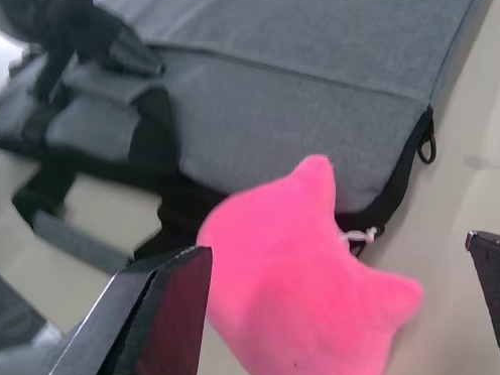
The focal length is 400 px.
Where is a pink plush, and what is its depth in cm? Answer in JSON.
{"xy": [306, 317], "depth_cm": 14.4}
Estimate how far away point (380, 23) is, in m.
0.253
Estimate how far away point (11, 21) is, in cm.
26.4
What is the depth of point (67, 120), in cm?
29.2
